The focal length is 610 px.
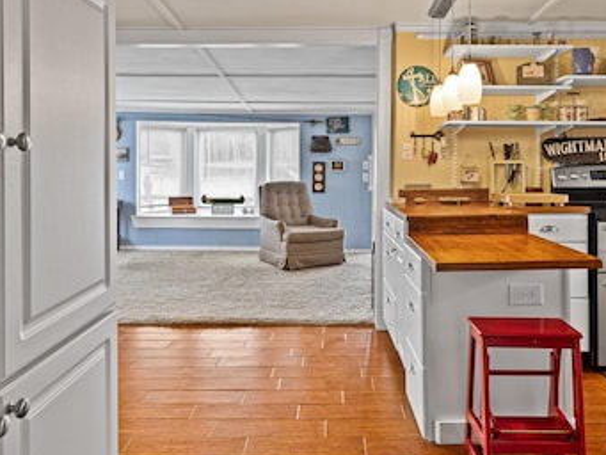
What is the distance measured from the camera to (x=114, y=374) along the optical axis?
1.61 m

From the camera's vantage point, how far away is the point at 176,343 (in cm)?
441

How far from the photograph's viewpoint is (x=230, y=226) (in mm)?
9768

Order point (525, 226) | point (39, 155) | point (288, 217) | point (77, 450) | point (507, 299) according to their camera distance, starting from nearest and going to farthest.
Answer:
1. point (39, 155)
2. point (77, 450)
3. point (507, 299)
4. point (525, 226)
5. point (288, 217)

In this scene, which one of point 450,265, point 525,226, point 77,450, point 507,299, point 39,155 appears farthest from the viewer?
point 525,226

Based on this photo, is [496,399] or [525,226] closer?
[496,399]

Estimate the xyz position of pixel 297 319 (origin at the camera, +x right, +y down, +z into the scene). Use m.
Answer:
(-0.04, 0.73, 5.04)

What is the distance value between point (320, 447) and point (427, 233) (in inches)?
46.0

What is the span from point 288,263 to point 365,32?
3694mm

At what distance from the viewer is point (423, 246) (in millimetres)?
2802

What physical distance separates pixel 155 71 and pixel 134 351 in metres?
3.39

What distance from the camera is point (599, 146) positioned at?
4.43 m

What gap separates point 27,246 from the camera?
1.12m

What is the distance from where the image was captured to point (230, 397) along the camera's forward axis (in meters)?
3.39

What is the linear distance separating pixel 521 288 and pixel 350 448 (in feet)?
3.35

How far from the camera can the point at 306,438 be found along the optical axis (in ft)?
9.40

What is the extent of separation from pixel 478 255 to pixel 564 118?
238 centimetres

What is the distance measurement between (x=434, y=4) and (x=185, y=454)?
2.77 m

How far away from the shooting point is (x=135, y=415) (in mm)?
3164

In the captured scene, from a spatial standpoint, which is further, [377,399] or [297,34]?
[297,34]

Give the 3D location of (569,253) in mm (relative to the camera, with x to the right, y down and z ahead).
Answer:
(1110, 103, 2505)

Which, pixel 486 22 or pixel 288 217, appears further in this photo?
pixel 288 217

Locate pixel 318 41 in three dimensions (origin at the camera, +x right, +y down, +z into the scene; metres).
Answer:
(0.13, -1.46, 4.65)
